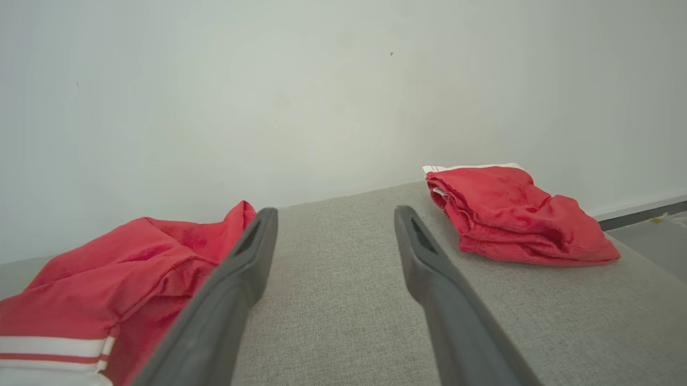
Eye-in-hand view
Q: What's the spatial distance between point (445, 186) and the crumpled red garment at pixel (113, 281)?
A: 11.5 inches
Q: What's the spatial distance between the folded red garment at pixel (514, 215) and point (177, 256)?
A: 11.0 inches
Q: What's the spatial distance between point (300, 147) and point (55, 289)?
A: 17.8 inches
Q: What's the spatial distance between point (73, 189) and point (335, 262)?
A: 23.6 inches
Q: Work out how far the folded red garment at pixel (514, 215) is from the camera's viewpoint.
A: 10.5 inches
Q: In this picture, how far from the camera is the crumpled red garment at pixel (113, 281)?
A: 7.1 inches
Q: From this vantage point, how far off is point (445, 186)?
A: 12.4 inches
